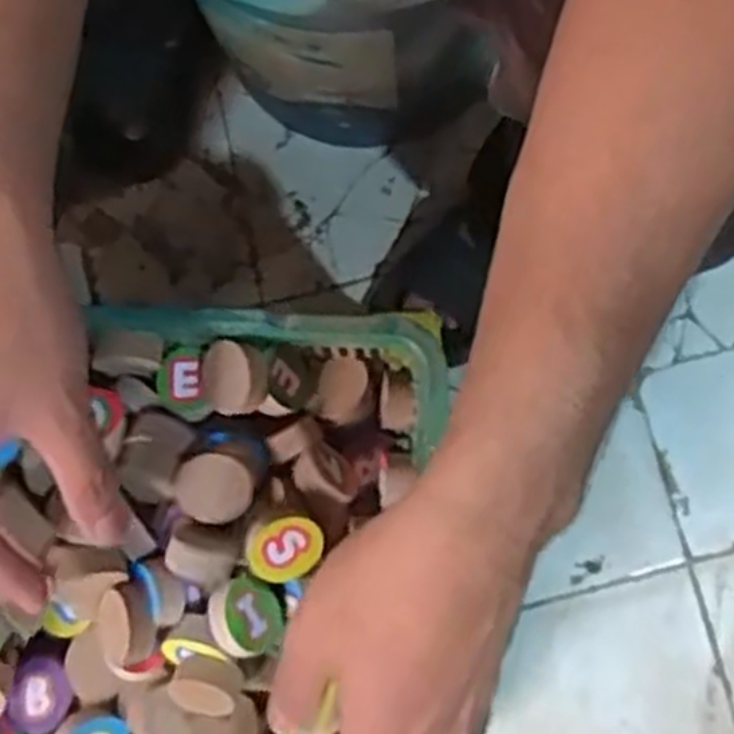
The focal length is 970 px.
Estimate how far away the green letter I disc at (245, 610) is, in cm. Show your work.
Opposite edges: (245, 572), (245, 660)
Actual span: about 3.6 cm
Span in pixels = 660 - 572 = 88 px
Distance = focal length * actual span / span in pixels = 970 * 3.6 / 88 = 39.7 cm
